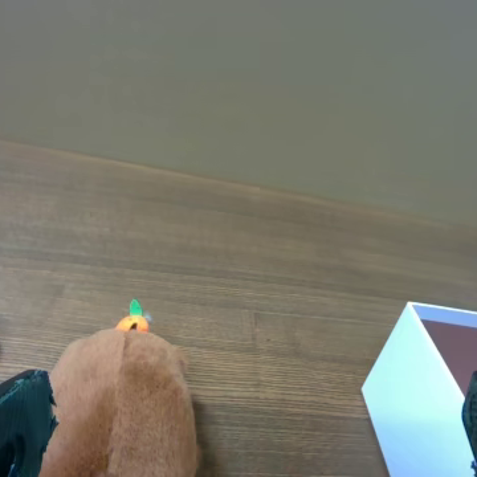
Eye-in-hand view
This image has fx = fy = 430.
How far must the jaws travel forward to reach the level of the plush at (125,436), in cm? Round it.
About 5 cm.

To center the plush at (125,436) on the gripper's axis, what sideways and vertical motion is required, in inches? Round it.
You'd move 2 in left and 3 in down.

